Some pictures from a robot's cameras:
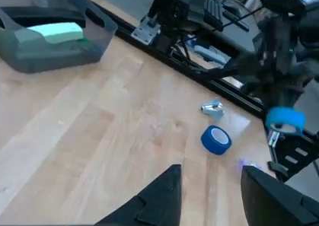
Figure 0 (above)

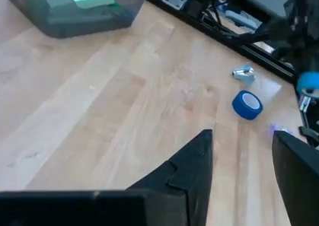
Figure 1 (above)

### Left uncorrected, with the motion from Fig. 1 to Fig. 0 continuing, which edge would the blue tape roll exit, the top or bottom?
Bottom

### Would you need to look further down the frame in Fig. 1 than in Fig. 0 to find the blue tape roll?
No

